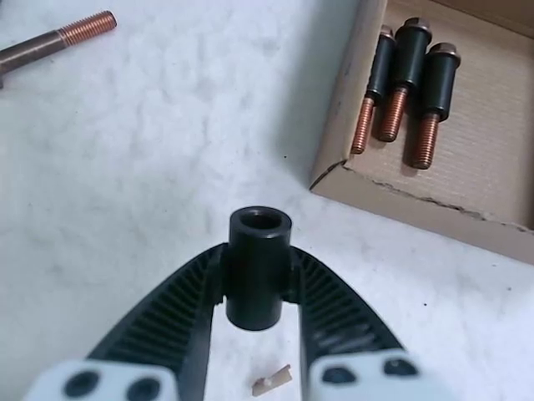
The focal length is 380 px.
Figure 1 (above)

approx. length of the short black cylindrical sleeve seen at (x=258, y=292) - 4.2 cm.
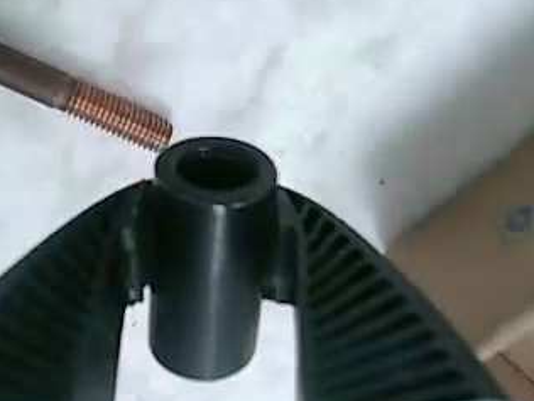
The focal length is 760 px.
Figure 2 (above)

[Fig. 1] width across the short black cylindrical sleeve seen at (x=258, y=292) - 2.0 cm.
